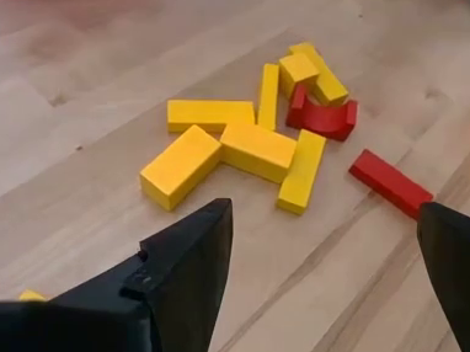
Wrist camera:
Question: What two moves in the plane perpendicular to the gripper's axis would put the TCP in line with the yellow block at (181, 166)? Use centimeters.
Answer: Left 9.1 centimeters, down 5.8 centimeters.

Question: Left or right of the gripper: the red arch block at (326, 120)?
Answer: Right.

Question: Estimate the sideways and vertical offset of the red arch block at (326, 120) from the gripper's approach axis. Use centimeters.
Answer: Right 2.6 centimeters, down 4.5 centimeters.

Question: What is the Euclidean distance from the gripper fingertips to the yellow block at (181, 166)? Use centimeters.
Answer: About 21.3 centimeters.

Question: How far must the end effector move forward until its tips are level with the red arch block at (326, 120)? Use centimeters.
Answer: About 27.1 centimeters.

